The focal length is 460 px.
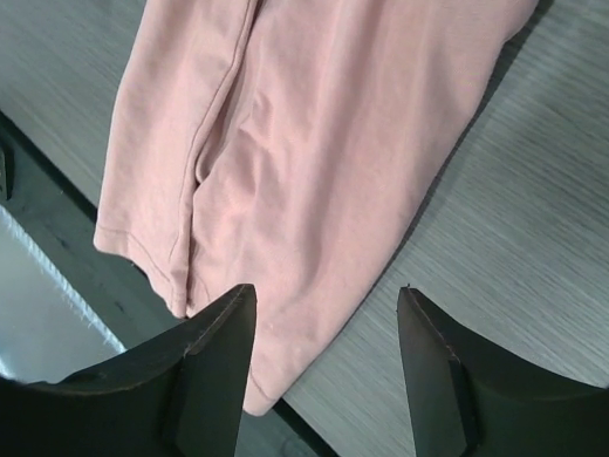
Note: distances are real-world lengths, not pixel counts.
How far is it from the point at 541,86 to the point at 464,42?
0.04 m

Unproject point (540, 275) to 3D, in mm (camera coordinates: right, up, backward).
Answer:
(100, -20, -187)

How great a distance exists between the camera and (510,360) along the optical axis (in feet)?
0.27

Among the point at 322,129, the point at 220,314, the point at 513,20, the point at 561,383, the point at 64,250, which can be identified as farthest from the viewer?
the point at 64,250

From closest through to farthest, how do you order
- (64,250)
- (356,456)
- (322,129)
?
(322,129) < (356,456) < (64,250)

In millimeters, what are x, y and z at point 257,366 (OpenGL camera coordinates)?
(-31, -91, -304)

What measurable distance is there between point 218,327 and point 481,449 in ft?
0.20

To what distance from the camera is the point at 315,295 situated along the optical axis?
258mm

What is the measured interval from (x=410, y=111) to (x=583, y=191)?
74 mm

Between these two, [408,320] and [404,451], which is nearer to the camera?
[408,320]

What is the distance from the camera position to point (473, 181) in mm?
193

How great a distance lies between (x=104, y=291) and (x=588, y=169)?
41.6 centimetres

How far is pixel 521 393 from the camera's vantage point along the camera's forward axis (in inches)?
2.35

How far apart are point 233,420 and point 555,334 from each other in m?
0.15

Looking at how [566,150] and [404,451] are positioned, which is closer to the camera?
[566,150]

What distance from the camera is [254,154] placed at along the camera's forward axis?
25.3 centimetres

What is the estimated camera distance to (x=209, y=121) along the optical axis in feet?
0.84

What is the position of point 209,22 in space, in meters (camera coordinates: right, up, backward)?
(-0.049, 0.107, -0.243)

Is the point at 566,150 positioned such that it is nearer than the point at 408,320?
No

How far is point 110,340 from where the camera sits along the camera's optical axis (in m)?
0.47

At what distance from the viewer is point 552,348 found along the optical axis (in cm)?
19.4

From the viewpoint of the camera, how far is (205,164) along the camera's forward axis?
0.890 feet

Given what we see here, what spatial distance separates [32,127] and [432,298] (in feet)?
1.31
